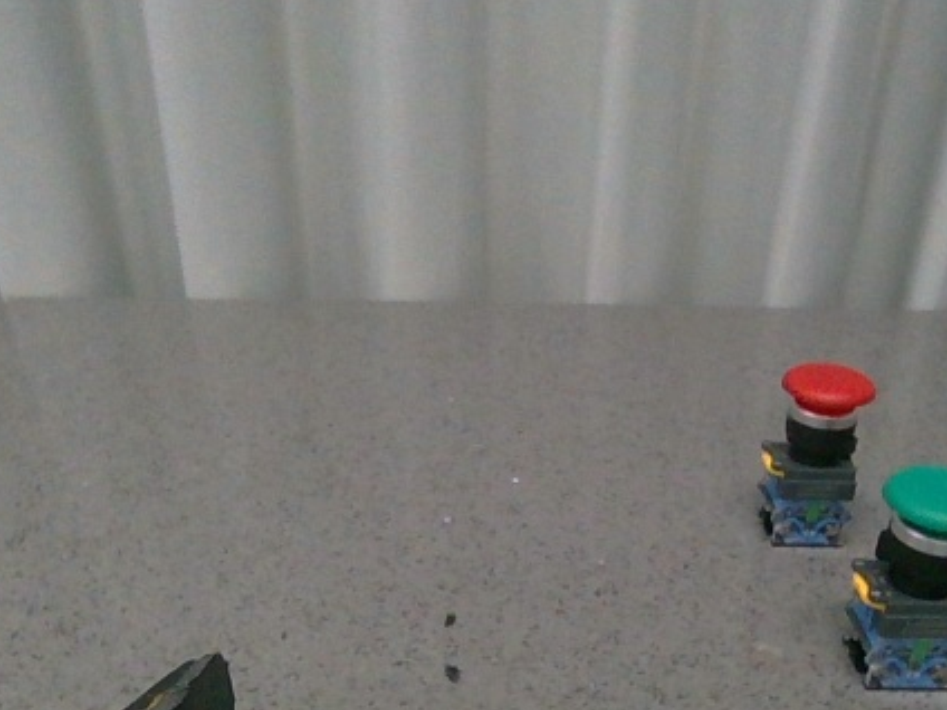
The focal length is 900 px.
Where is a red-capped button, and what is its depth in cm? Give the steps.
Pixel: (825, 387)
Edges: (787, 390), (874, 390)
Size in the image = 874 - 787 = 87 px
Physical size ≈ 3.5 cm
Distance = focal length × physical size / size in the image = 900 × 3.5 / 87 = 36.2 cm
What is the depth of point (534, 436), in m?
0.504
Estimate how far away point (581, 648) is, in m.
0.341
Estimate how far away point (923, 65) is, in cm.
65.0
